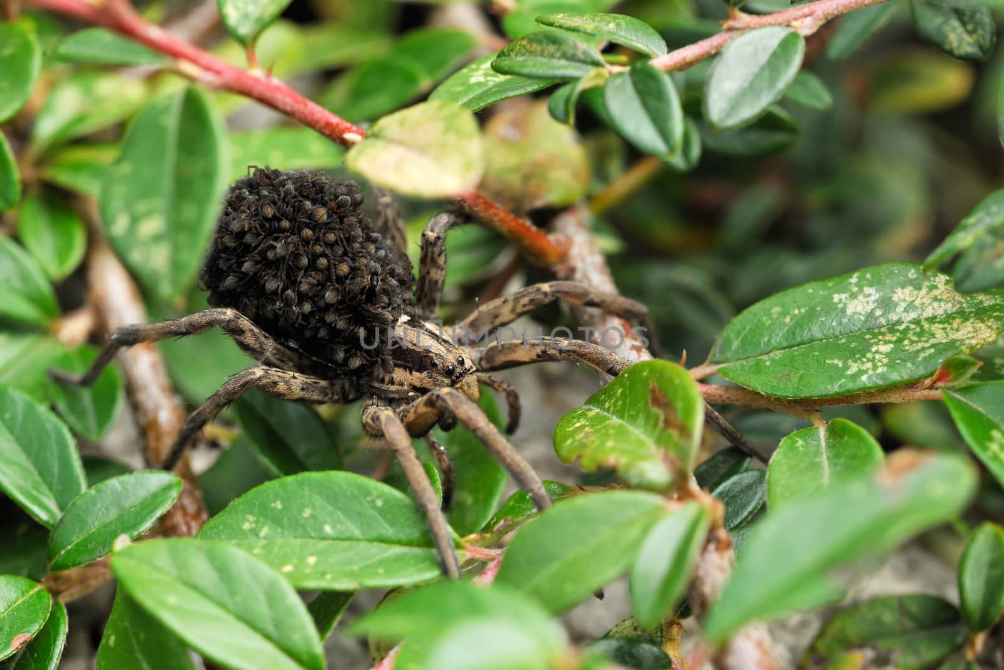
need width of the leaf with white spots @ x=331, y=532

0.8 cm

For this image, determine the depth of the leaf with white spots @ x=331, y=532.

7.3 cm

